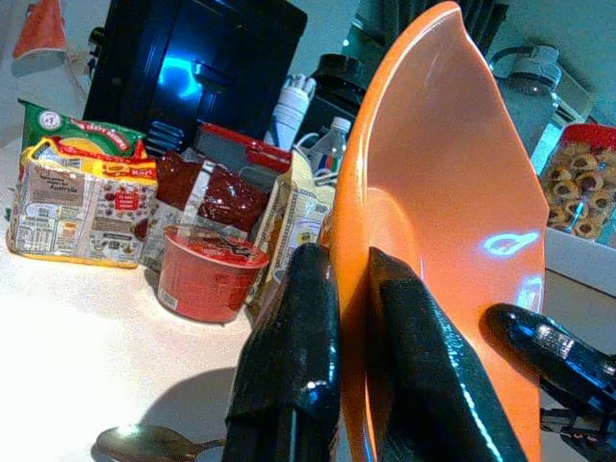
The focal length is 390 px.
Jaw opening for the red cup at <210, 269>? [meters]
Approximately 0.104 meters.
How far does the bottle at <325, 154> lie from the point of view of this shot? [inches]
Approximately 24.0 inches.
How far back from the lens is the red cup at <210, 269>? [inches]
Approximately 17.0 inches.
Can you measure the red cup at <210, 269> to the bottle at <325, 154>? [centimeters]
Approximately 27.6 centimeters.
